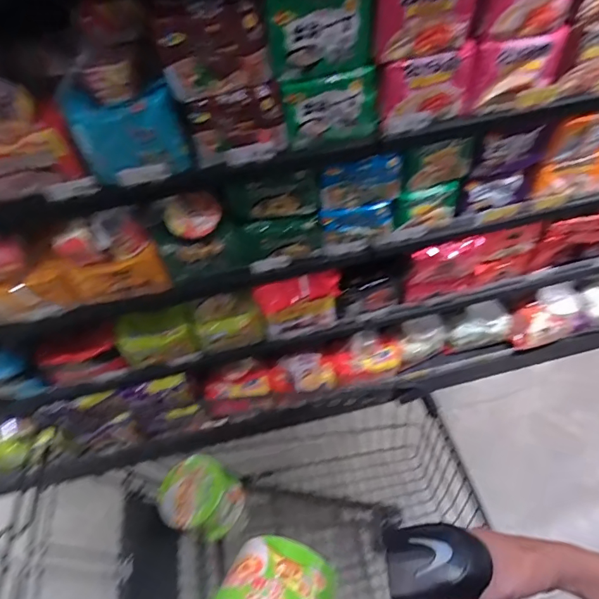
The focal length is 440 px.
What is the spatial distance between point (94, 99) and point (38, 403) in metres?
0.920

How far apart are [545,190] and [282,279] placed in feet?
2.240

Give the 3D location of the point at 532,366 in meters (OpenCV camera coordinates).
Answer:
(0.844, 0.242, 1.582)

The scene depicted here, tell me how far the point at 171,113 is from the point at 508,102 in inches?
25.66

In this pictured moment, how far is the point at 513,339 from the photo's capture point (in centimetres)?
150.4

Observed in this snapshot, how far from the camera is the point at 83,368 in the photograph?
3.906ft

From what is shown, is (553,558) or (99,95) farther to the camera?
(99,95)

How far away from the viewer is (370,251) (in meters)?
1.091

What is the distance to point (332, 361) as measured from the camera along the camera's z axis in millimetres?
1416

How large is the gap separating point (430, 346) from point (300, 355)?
0.471 metres

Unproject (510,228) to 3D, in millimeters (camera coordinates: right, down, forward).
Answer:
(542, -183, 1121)

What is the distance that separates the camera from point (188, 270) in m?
1.002

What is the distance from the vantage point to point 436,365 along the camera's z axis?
1552 mm

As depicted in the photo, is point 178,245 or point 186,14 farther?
point 178,245

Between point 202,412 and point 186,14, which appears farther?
point 202,412

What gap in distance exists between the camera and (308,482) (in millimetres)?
1063

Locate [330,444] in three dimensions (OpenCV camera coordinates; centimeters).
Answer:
(7.2, 34.3, 103.1)

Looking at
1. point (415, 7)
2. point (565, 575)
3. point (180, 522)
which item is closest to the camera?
point (565, 575)

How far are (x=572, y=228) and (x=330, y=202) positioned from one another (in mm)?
691

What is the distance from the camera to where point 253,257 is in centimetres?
105.1

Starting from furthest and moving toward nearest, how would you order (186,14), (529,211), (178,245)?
(529,211) > (178,245) > (186,14)

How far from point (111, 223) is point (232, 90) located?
1.203 ft

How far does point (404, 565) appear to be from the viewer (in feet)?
1.401
